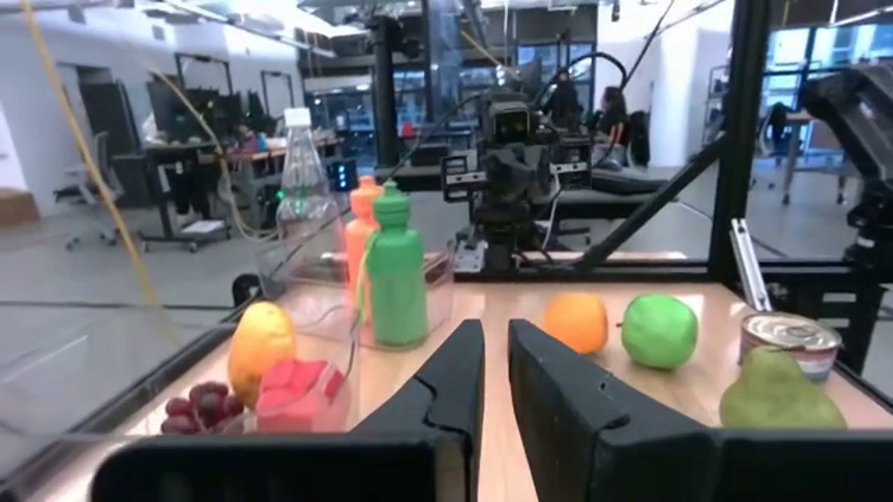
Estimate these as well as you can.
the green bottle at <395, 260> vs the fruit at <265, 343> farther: the green bottle
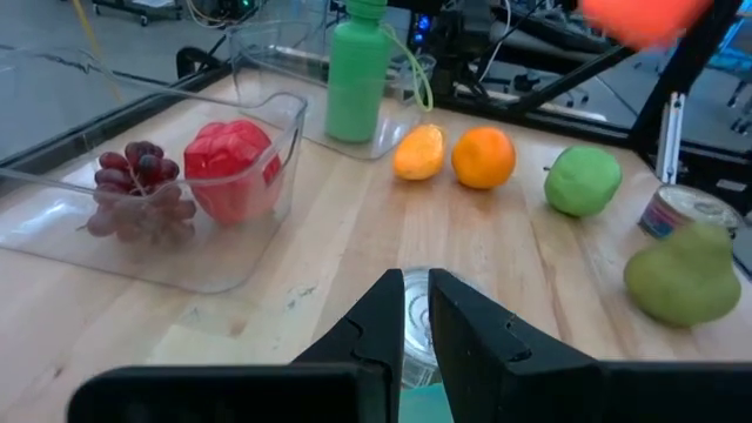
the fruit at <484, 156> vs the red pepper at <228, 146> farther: the fruit
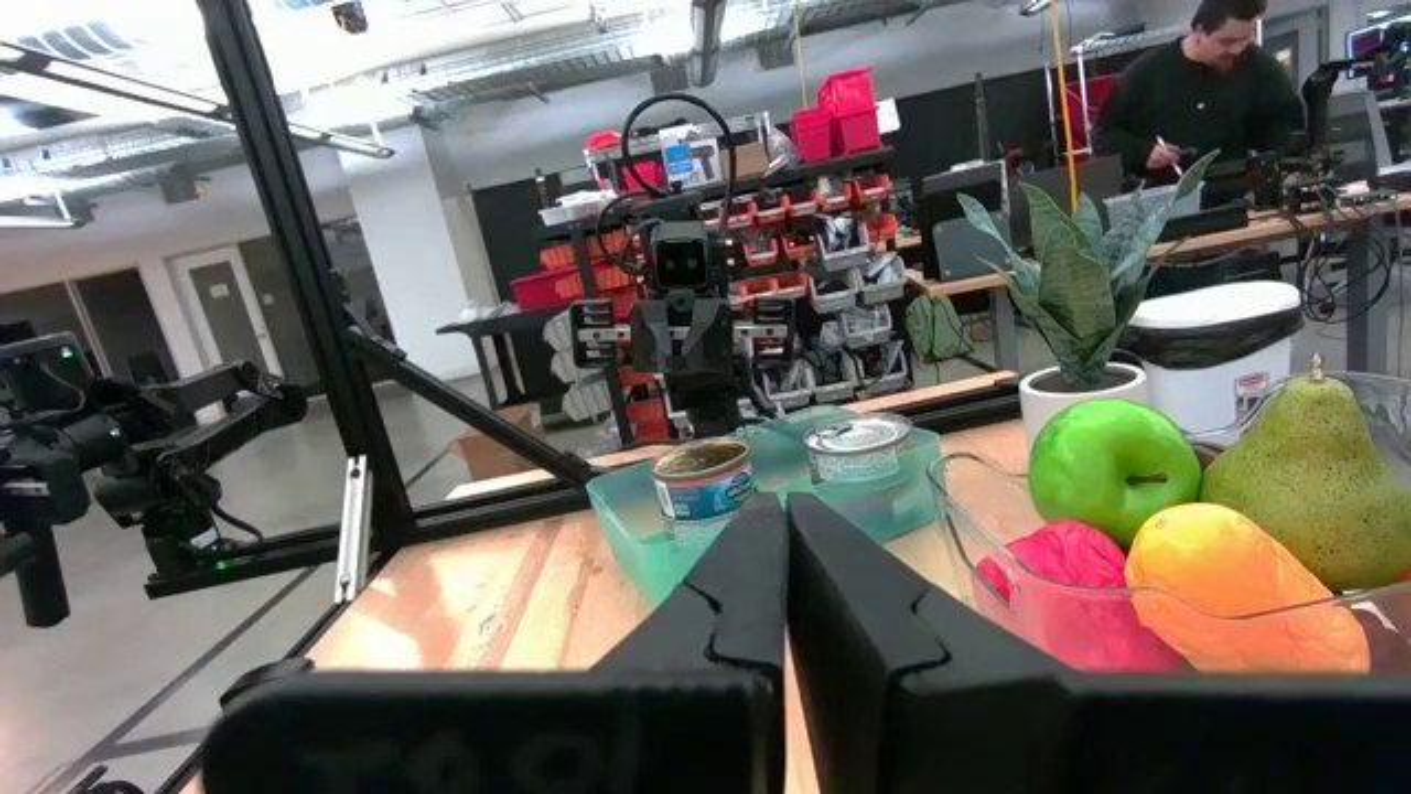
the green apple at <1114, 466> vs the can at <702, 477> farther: the can
